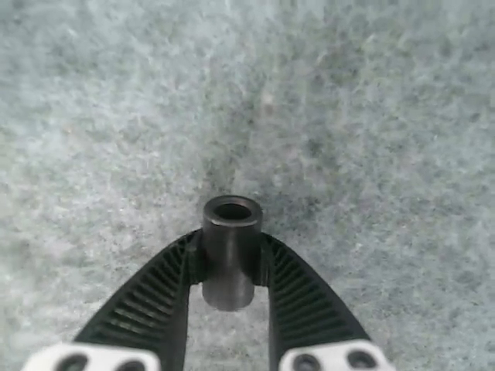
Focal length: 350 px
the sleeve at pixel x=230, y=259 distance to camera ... 0.11 metres
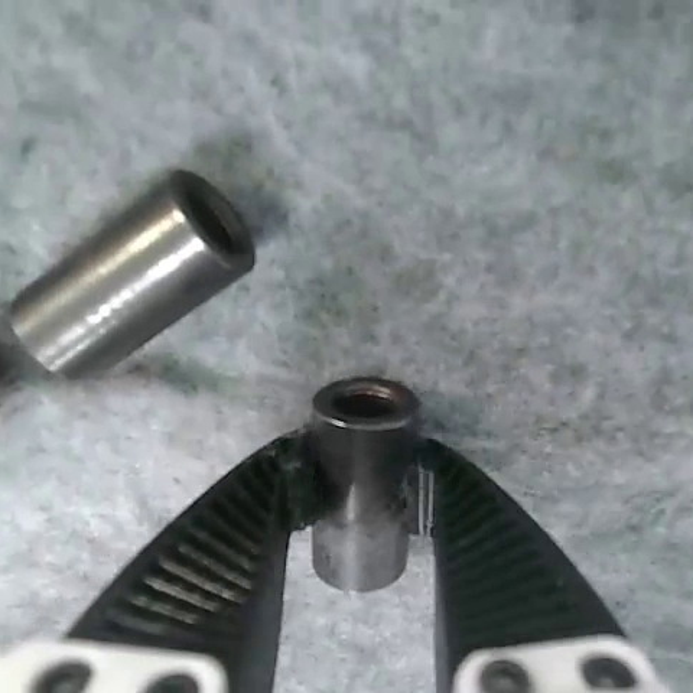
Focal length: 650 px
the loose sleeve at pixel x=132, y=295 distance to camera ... 0.09 metres
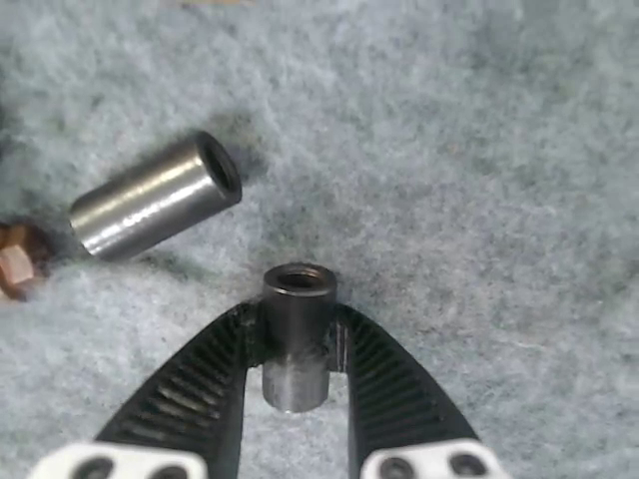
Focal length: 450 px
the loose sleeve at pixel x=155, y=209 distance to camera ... 0.10 metres
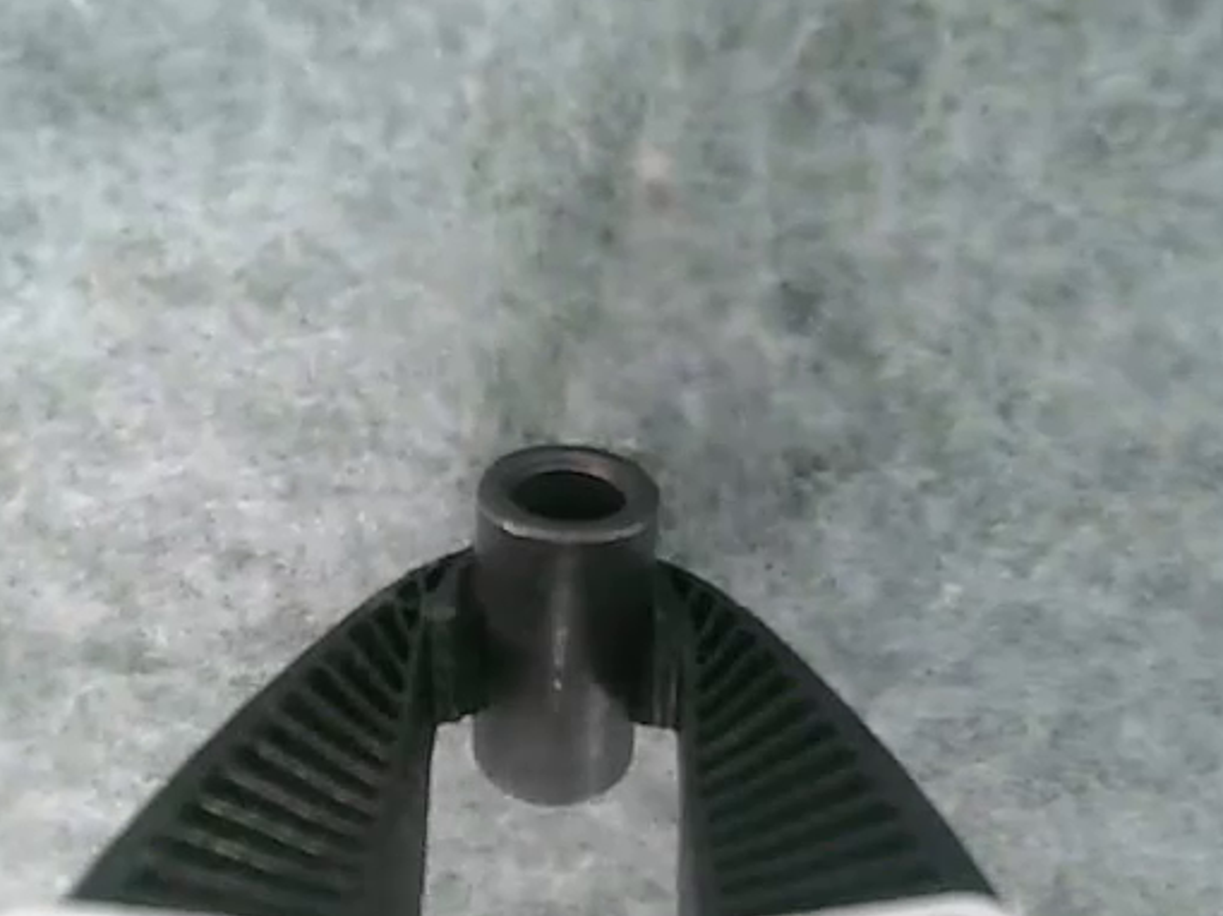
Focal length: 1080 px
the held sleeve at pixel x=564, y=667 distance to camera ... 0.11 metres
